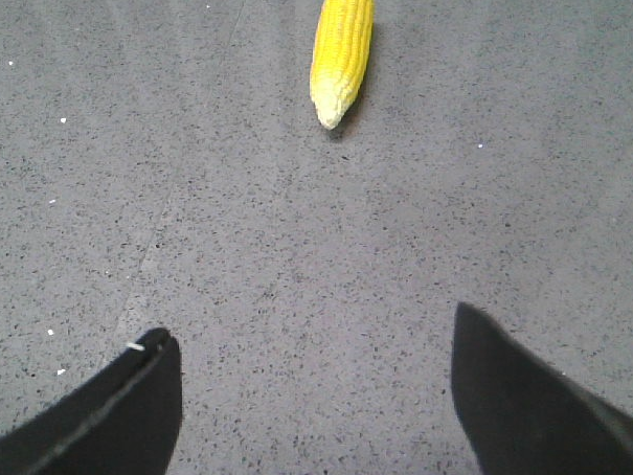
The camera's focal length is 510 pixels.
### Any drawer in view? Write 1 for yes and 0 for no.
0

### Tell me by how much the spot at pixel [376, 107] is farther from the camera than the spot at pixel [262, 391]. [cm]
15.4 cm

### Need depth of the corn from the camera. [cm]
40.9 cm

